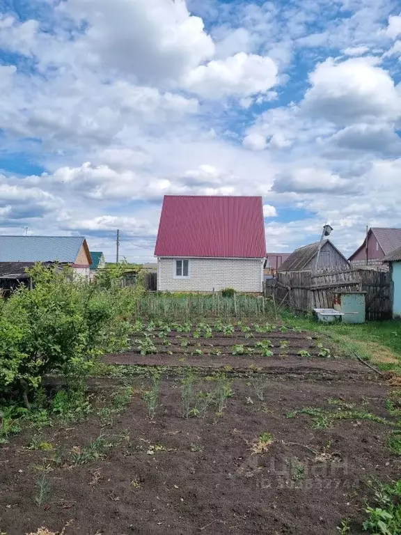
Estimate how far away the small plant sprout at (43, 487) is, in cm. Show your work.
Opposite edges: (45, 467), (40, 506)
True size: about 28.1 cm
Size in pixels = sqrt((45 - 40)^2 + (506 - 467)^2) = 39 px
Focal length: about 440 px
Distance = focal length * true size / size in pixels = 440 * 28.1 / 39 = 317.0 cm
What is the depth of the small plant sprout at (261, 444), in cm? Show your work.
Opposite edges: (270, 433), (254, 453)
True size: about 24.0 cm
Size in pixels = sqrt((270 - 254)^2 + (453 - 433)^2) = 26 px
Distance = focal length * true size / size in pixels = 440 * 24.0 / 26 = 406.2 cm
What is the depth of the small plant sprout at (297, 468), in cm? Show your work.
Opposite edges: (296, 458), (296, 481)
True size: about 19.5 cm
Size in pixels = 481 - 458 = 23 px
Distance = focal length * true size / size in pixels = 440 * 19.5 / 23 = 373.0 cm
